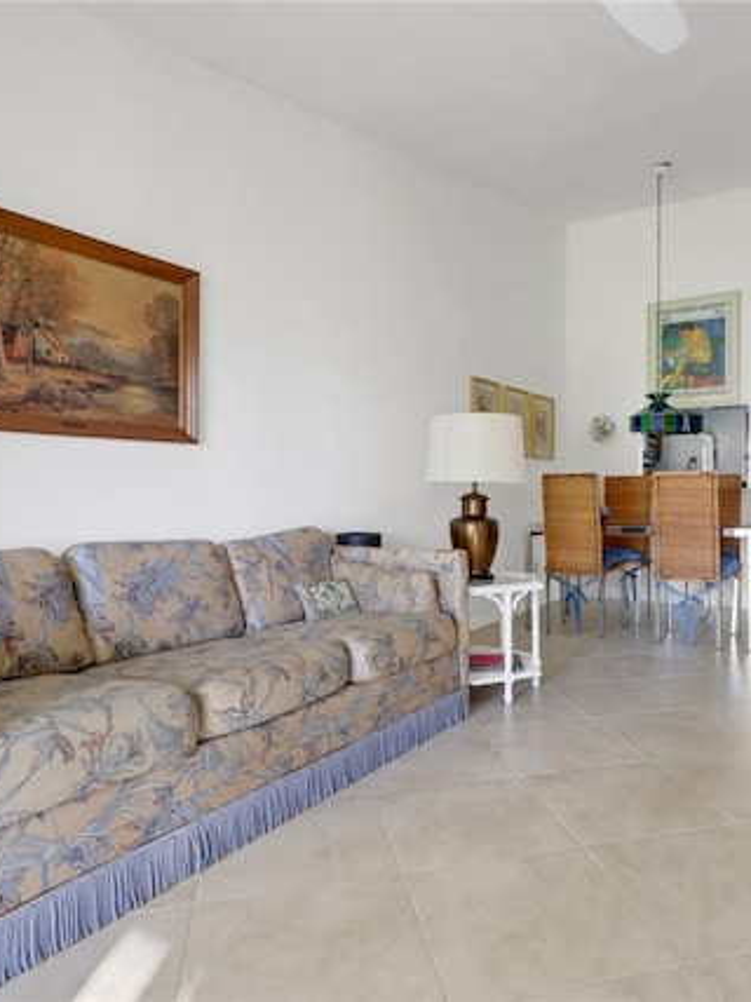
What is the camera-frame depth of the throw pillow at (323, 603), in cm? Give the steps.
Edge pixels: (300, 604), (354, 592)
Real size across the view ≈ 23.2 cm
Size in pixels = √((354 - 300)² + (604 - 592)²) = 55 px
Focal length ≈ 710 px
Depth = focal length × real size / size in pixels = 710 × 23.2 / 55 = 299.5 cm
